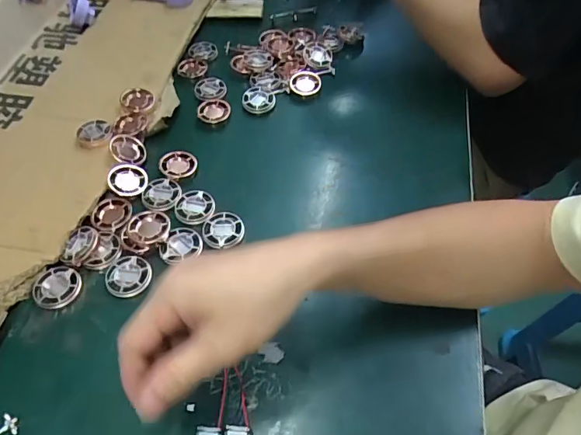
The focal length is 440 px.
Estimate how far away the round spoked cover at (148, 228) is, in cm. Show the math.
Endpoints: (126, 226), (170, 226)
Actual size: about 4.1 cm
Apparent size = 170 - 126 = 44 px
Distance from the camera = focal length * actual size / apparent size = 440 * 4.1 / 44 = 41.0 cm
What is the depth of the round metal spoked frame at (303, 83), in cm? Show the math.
Endpoints: (288, 83), (321, 83)
Actual size: about 4.2 cm
Apparent size = 321 - 288 = 33 px
Distance from the camera = focal length * actual size / apparent size = 440 * 4.2 / 33 = 56.0 cm
